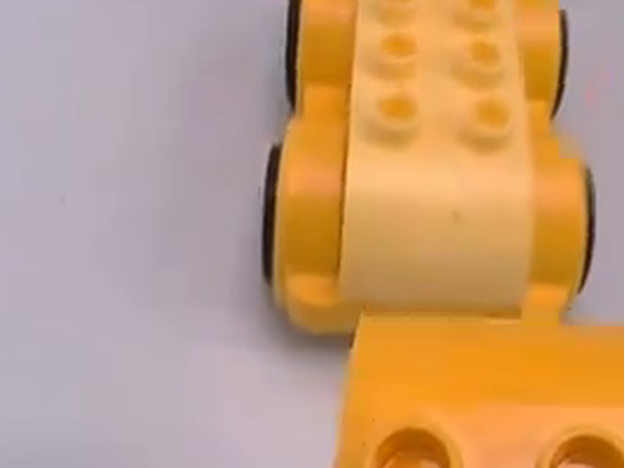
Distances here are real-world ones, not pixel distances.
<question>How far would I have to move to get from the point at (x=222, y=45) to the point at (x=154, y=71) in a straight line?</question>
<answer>About 1.7 cm.</answer>
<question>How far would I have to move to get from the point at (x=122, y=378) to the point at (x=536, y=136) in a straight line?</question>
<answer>About 8.6 cm.</answer>
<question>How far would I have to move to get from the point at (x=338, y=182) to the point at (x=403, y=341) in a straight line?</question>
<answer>About 6.6 cm.</answer>
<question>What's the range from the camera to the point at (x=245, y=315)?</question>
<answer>About 17.8 cm.</answer>
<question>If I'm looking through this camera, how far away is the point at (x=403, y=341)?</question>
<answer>About 9.5 cm.</answer>
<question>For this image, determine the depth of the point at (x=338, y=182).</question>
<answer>About 15.8 cm.</answer>
